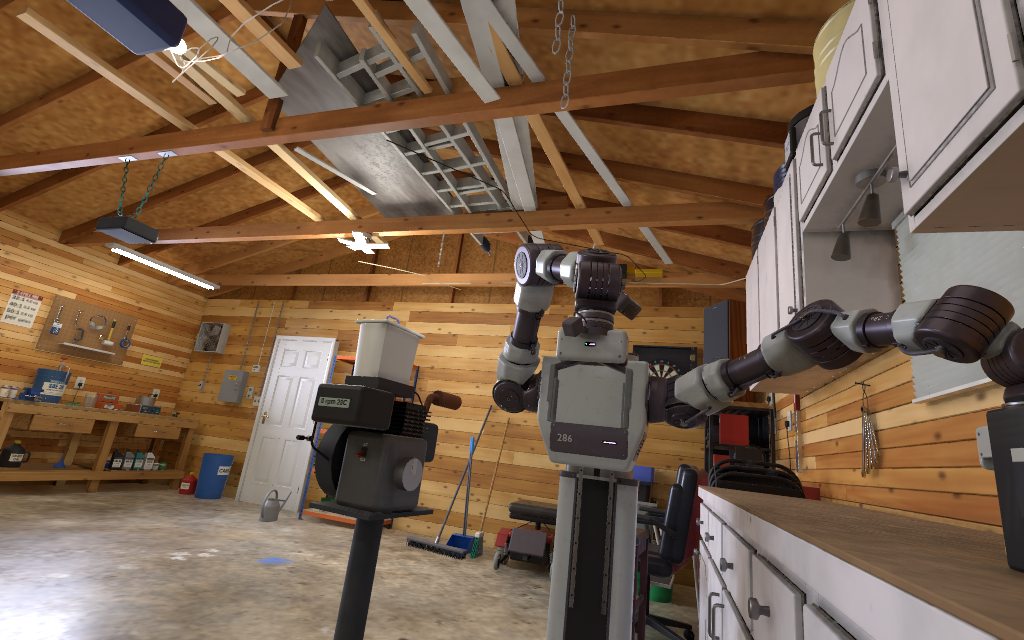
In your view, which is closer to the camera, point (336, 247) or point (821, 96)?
point (821, 96)

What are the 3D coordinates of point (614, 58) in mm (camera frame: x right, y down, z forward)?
(557, -1420, 2584)

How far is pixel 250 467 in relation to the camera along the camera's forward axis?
5.831 meters

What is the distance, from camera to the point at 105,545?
10.873 ft

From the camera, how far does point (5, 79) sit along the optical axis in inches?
143.02

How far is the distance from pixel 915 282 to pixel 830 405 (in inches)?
42.55

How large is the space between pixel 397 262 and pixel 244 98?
2.620 metres

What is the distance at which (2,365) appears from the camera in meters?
4.907

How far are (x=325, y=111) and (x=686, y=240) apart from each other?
3.059 metres

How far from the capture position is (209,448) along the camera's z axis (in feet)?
20.453

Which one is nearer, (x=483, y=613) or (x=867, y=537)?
(x=867, y=537)

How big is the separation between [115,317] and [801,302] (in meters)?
7.238

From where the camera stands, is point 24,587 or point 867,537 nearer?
point 867,537

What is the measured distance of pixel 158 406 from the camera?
21.050ft

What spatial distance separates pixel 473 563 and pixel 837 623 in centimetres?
399.0

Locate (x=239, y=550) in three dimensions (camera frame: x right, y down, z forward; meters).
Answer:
(-2.061, 1.743, 3.600)

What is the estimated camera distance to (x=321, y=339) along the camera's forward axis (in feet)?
19.859

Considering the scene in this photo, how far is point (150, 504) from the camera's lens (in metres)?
4.914

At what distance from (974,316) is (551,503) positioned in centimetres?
441.3

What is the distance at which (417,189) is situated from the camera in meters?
3.778

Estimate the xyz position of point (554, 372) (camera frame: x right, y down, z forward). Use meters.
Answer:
(0.069, 0.085, 0.775)

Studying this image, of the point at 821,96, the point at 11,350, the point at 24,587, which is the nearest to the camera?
the point at 821,96

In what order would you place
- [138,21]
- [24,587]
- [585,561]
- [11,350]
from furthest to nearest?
[11,350], [24,587], [138,21], [585,561]
